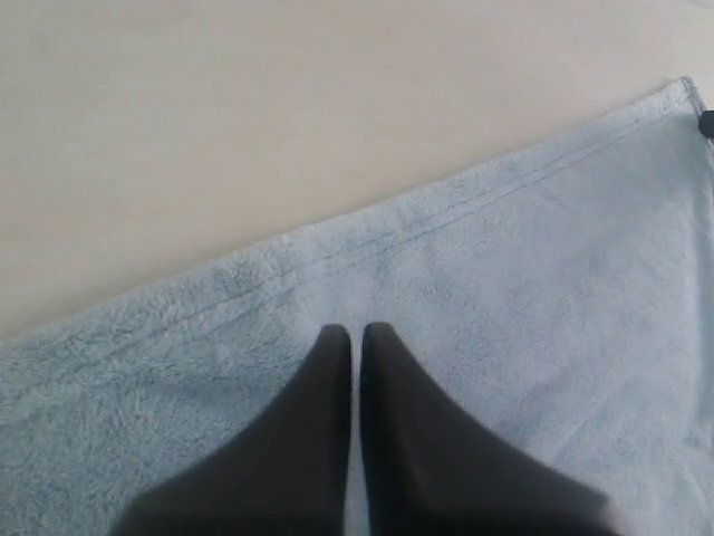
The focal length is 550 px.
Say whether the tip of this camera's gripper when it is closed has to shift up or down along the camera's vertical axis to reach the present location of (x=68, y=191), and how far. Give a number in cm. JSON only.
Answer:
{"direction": "up", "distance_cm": 5.0}

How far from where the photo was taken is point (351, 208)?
26.8cm

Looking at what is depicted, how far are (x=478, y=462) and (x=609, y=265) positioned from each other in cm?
33.8

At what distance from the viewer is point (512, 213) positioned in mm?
330

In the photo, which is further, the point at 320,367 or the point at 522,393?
the point at 522,393

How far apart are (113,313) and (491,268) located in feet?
0.634

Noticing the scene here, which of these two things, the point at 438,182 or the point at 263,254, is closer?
the point at 263,254

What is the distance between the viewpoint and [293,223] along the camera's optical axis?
24.6 centimetres

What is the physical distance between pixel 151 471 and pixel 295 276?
88 mm

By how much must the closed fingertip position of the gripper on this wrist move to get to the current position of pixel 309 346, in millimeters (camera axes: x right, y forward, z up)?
(-20, 100, -10)

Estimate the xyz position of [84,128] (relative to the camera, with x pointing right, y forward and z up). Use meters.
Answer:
(-0.101, 0.207, 0.043)

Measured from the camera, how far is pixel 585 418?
30.1 cm

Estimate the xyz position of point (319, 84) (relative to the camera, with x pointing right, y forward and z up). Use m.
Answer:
(-0.018, 0.286, 0.083)

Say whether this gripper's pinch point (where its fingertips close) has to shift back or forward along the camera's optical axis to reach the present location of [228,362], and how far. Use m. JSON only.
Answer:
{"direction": "forward", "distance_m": 0.081}

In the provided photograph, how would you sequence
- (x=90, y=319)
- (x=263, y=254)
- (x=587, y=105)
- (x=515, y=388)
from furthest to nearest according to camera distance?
(x=587, y=105), (x=515, y=388), (x=263, y=254), (x=90, y=319)

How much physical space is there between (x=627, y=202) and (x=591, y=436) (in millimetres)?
186

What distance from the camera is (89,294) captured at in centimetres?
18.8

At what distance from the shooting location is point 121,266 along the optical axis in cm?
19.7

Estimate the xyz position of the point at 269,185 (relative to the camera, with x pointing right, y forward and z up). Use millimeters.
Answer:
(-38, 246, 26)

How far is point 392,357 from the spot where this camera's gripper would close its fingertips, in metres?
0.024

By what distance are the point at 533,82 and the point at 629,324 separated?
0.186 meters

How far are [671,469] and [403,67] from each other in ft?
0.943

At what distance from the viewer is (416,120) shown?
0.320 m

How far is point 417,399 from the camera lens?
84 millimetres

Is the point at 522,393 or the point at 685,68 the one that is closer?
the point at 522,393

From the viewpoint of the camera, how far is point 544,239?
33.7 centimetres

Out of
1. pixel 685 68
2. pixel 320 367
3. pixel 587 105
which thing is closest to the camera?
pixel 320 367
